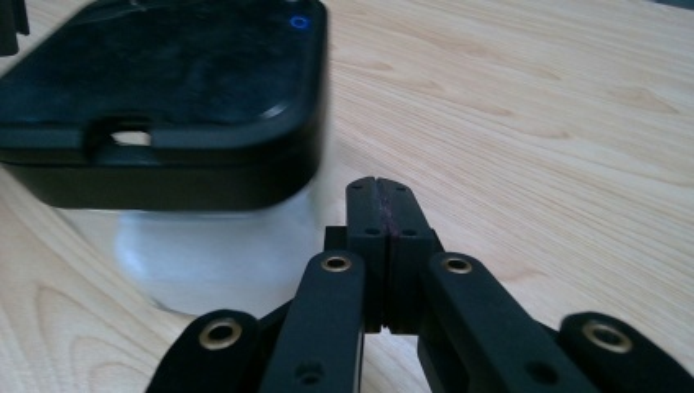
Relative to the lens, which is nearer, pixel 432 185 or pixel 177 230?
pixel 177 230

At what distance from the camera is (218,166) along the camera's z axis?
6.8cm

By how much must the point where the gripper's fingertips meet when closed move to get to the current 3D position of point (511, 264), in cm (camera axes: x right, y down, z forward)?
(6.1, 2.4, 3.5)

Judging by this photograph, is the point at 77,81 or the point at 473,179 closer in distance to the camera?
the point at 77,81

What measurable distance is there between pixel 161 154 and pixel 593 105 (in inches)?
9.63

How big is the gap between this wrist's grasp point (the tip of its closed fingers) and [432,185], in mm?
72

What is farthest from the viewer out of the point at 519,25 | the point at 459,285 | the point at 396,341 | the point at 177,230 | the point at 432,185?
the point at 519,25

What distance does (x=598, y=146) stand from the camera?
0.626 feet

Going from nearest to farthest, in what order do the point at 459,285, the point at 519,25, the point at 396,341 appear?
the point at 459,285 < the point at 396,341 < the point at 519,25

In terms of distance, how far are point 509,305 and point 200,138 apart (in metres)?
0.06

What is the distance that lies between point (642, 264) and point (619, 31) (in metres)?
0.23

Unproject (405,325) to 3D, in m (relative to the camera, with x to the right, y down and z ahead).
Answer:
(0.015, 0.030, 0.083)

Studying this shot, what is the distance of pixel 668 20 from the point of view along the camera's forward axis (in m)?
0.29

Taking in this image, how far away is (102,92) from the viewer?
7.5 centimetres

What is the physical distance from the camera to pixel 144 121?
0.230 ft

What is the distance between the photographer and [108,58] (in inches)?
3.33

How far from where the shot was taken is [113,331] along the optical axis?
0.13 m

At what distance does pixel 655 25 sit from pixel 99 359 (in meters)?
0.42

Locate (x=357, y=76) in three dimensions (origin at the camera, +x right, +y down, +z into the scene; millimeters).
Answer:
(10, -81, 237)

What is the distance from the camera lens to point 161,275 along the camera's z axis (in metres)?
0.11

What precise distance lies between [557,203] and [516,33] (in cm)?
17.6

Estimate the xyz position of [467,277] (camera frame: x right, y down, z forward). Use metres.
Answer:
(0.024, 0.016, 0.068)

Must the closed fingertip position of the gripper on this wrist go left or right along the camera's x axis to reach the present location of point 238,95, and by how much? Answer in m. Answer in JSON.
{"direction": "left", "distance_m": 0.031}

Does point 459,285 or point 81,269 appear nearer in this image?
point 459,285

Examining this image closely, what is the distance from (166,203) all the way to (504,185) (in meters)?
0.15

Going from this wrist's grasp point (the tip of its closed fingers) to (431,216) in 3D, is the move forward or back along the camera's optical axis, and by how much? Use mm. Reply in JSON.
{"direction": "forward", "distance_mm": 51}

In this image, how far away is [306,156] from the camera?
0.249 ft
